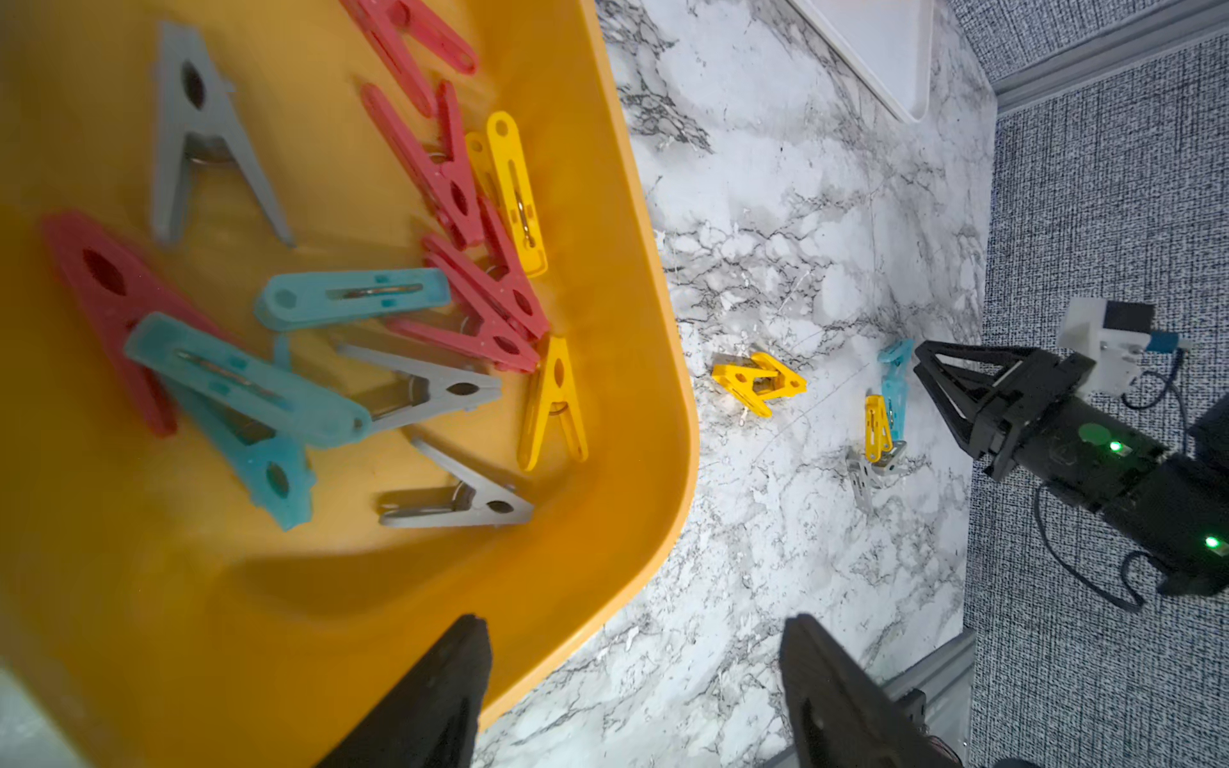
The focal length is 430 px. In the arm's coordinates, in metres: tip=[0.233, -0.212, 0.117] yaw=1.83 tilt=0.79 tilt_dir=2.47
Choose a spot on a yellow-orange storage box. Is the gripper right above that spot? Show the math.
Yellow-orange storage box: at (167, 598)
Where the gripper would land: (477, 523)
Offset right in the image ≈ -0.082 m
Offset up in the image ≈ 0.002 m
Image right, in the arm's axes = (cos(yaw), sin(yaw)) = (cos(1.83), sin(1.83)) = (-0.256, 0.967)
Image up, in the arm's axes = (-sin(yaw), cos(yaw)) = (-0.967, -0.256)
Move = offset right × image right + offset up × image up = -0.082 × (-0.256, 0.967) + 0.002 × (-0.967, -0.256) = (0.019, -0.080) m
Target = tip + move = (0.233, -0.212) + (0.019, -0.080) = (0.252, -0.292) m
Length of the move = √(0.019² + (-0.080)²) = 0.082 m
Lined up (within 0.02 m)? 0.082 ≥ 0.02, so no
